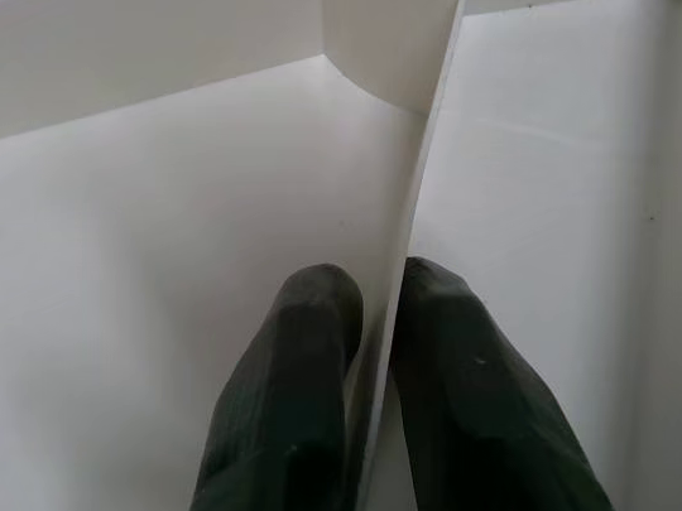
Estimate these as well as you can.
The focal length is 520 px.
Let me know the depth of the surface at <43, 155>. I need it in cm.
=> 14.2
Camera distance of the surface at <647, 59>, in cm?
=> 13.5
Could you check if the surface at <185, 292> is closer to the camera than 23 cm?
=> yes
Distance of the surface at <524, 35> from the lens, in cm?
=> 14.0
